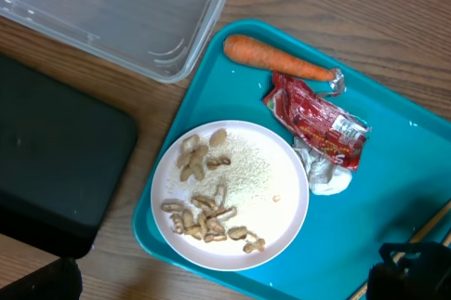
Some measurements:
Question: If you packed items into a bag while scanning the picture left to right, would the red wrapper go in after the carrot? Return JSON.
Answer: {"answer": "yes"}

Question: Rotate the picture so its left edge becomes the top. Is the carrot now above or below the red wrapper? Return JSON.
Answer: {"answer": "above"}

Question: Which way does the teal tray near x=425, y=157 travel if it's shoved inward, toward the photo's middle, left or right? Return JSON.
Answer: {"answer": "left"}

